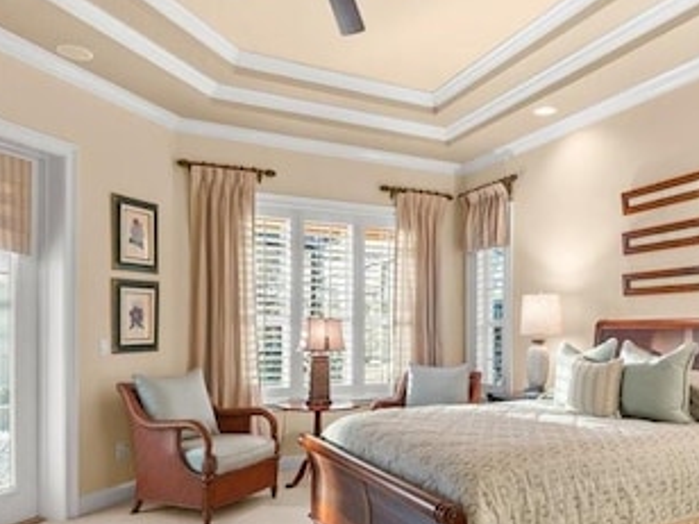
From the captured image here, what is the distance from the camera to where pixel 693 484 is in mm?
2473

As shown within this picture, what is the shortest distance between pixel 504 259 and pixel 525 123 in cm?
126

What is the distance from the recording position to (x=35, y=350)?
436 cm

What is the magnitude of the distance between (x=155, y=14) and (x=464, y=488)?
3.23 m

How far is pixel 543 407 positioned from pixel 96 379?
3079 millimetres

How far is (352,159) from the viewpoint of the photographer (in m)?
5.97

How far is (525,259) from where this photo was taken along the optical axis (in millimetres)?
5440

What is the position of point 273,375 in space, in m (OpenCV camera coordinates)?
(-0.66, 1.06, 5.64)

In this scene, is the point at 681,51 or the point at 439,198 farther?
the point at 439,198

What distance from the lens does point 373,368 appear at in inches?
235

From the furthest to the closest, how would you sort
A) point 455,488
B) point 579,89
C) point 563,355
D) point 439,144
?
point 439,144, point 579,89, point 563,355, point 455,488

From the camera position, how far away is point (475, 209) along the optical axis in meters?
5.99

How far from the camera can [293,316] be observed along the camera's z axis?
18.8ft

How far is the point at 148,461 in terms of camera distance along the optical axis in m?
4.26

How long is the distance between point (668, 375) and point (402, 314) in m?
3.17

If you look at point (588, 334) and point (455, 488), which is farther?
point (588, 334)

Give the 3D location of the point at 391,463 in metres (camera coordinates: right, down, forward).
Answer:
(0.20, 0.91, 2.69)

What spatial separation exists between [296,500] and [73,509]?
148 cm

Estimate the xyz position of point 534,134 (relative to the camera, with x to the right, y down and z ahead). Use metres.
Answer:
(1.64, -1.09, 5.36)

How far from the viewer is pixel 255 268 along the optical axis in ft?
17.8

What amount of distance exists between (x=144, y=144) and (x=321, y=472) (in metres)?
2.98

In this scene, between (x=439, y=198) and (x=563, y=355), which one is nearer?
(x=563, y=355)

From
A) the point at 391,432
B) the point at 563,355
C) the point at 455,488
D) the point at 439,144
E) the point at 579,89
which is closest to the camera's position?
the point at 455,488
